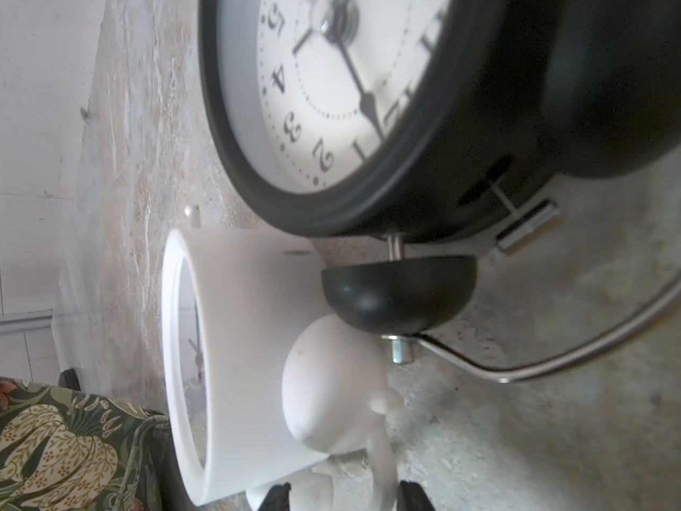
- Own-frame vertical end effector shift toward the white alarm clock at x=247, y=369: up
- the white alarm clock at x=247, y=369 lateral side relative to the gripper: left
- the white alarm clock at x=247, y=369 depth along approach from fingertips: 1.3 centimetres
